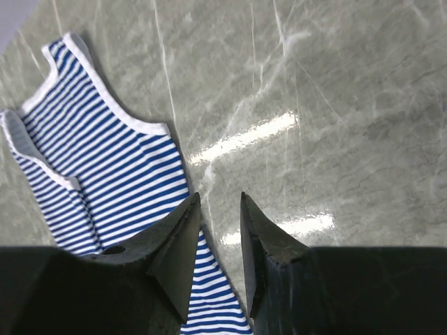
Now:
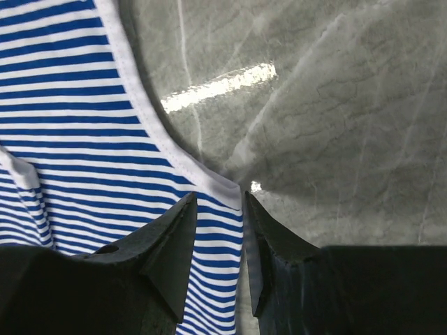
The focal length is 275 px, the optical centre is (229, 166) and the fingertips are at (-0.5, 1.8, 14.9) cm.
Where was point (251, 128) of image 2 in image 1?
[212, 160]
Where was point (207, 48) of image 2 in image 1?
[186, 119]
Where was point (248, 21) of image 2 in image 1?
[203, 105]
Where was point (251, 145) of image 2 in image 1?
[213, 169]
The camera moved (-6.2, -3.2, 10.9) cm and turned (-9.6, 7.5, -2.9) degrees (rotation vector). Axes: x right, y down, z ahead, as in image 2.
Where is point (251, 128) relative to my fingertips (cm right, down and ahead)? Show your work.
Match in image 1: (212, 160)
Lens distortion: small
Without the rotation = (212, 160) rotated by (9.6, -7.5, 2.9) degrees = (176, 111)
Disparity in x = 176 - 251 = -75 px
Pixels from centre = 176 - 229 = -53 px
Depth = (focal length × move right - pixels from centre × move ahead) / disparity = (275 × (-6.2) - (-53) × 10.9) / (-75) = (-1705 - (-577.7)) / (-75) = -1127.3 / (-75) = 15.0 cm
Right of the camera = (x - centre x) × depth / focal length = (251 - 229) × 15.0 / 275 = 1.2 cm
Down from the camera = (y - centre y) × depth / focal length = (128 - 166) × 15.0 / 275 = -2.1 cm
From the fingertips = (right, down, depth) - fingertips = (1.2, -2.1, 15.0) - (-0.5, 1.8, 14.9) = (1.7, -3.9, 0.1) cm
Is that point where the fingertips would close? no
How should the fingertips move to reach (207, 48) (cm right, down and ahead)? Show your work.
Match in image 1: (186, 119)
Lens distortion: small
Without the rotation = (186, 119) rotated by (9.6, -7.5, 2.9) degrees = (149, 64)
Disparity in x = 149 - 207 = -58 px
Pixels from centre = 149 - 229 = -80 px
Depth = (focal length × move right - pixels from centre × move ahead) / disparity = (275 × (-6.2) - (-80) × 10.9) / (-58) = (-1705 - (-872)) / (-58) = -833 / (-58) = 14.4 cm
Right of the camera = (x - centre x) × depth / focal length = (207 - 229) × 14.4 / 275 = -1.2 cm
Down from the camera = (y - centre y) × depth / focal length = (48 - 166) × 14.4 / 275 = -6.2 cm
From the fingertips = (right, down, depth) - fingertips = (-1.2, -6.2, 14.4) - (-0.5, 1.8, 14.9) = (-0.7, -8.0, -0.5) cm
Is that point where the fingertips would close? no
